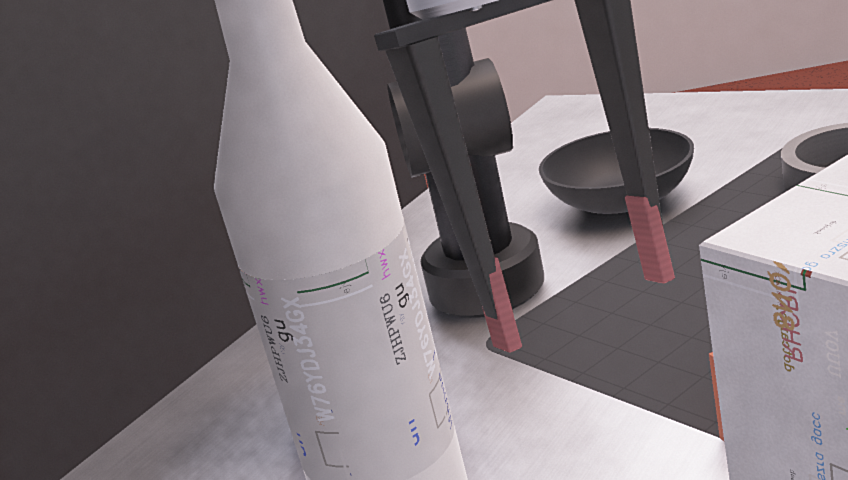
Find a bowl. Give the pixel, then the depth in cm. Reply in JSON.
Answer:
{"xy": [603, 169], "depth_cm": 86.3}

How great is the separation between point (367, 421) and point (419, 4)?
200 mm

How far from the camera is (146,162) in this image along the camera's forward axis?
2.998 ft

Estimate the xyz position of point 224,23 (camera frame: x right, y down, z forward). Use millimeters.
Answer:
(-80, -87, 441)

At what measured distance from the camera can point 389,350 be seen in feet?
1.57

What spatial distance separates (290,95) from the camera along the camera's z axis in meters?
0.44

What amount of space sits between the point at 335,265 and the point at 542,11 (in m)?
2.93

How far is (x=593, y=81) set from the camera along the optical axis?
3.35 m

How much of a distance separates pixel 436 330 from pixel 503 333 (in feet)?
1.07

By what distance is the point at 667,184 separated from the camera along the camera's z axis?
0.78 metres

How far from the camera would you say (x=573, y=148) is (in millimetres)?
863

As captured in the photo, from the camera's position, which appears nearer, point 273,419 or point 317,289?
point 317,289

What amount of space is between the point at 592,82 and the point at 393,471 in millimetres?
2963

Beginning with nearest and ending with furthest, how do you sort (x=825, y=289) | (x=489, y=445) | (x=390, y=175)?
(x=825, y=289) < (x=390, y=175) < (x=489, y=445)

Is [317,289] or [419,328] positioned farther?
[419,328]

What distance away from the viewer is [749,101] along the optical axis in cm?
96.0

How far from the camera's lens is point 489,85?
66.5 centimetres

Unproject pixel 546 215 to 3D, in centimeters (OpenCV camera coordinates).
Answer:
(9.3, -1.9, 83.3)
